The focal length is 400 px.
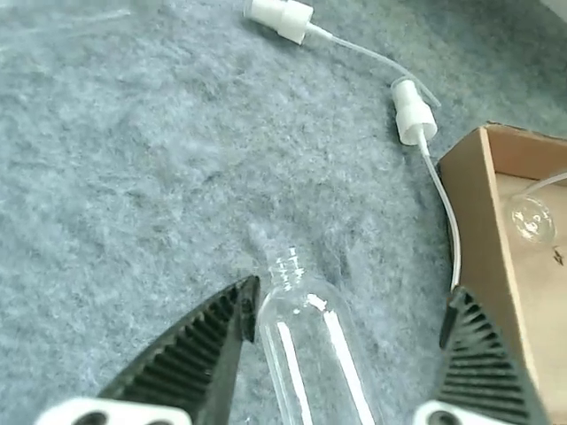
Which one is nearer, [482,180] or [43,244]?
[43,244]

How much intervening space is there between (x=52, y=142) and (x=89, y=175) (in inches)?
0.97

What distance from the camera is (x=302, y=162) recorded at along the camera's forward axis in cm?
23.2

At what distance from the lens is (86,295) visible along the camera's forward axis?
178 mm

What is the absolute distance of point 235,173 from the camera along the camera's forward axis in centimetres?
21.9

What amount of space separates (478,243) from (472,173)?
4.1cm

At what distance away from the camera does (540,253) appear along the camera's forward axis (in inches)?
10.16

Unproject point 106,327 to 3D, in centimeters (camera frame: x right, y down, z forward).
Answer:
(-8.2, 5.0, 17.6)

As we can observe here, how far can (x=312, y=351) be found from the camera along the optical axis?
196mm

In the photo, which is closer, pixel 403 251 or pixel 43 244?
pixel 43 244

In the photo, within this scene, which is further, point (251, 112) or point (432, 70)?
point (432, 70)

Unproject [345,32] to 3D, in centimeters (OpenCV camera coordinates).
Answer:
(3.6, -12.8, 28.5)

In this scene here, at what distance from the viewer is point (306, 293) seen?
20.5 cm

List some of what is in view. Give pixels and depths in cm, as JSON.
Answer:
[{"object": "open bottle", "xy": [310, 355], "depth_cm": 19.5}, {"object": "worktop", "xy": [134, 177], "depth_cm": 20.3}]

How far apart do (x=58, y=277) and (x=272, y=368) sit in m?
0.105

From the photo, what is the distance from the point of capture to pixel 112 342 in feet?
0.571

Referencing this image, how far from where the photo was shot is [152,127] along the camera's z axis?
21.5 centimetres

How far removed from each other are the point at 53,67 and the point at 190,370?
197 mm
